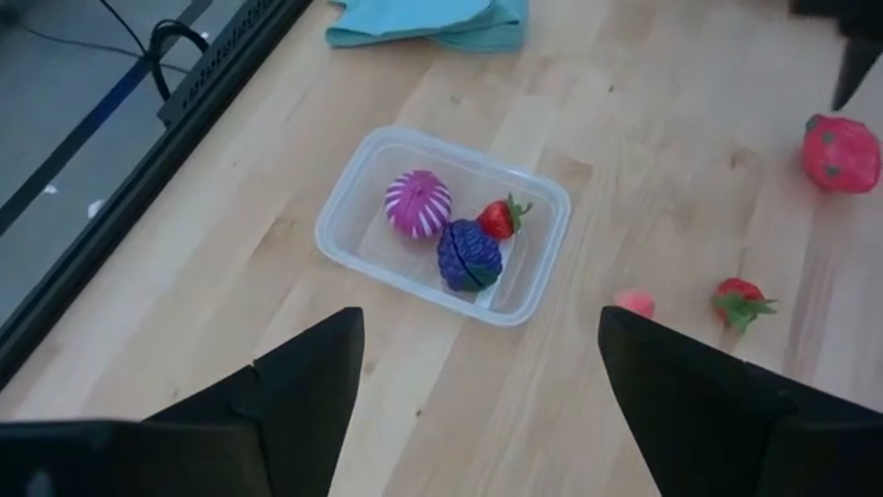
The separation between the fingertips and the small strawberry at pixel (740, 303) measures 31 centimeters.
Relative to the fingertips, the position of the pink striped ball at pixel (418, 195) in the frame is higher.
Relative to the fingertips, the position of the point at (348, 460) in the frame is lower.
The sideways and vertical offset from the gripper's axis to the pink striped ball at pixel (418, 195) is 3 centimeters left and 2 centimeters down.
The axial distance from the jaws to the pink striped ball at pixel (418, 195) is 25 centimeters.
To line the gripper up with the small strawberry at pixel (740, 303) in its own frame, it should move 21 centimeters right and 9 centimeters down.
